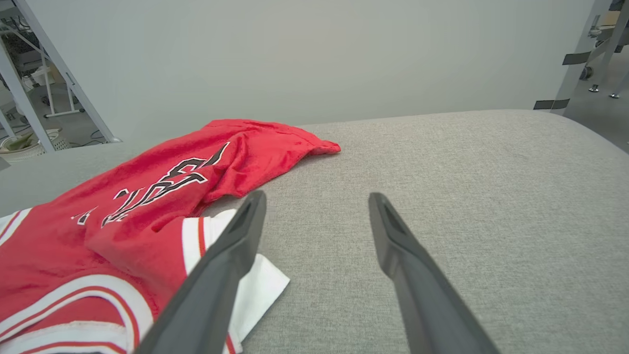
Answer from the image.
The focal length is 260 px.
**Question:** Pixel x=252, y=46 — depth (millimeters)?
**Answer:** 547 millimeters.

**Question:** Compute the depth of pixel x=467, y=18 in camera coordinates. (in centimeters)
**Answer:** 45.8 centimeters.

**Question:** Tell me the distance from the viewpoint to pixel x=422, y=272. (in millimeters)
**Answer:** 70 millimeters.

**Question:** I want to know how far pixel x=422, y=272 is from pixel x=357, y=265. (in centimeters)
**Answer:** 14.2 centimeters.

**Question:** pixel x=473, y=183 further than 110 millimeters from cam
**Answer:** Yes.

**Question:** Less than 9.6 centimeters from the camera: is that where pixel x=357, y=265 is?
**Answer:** No.

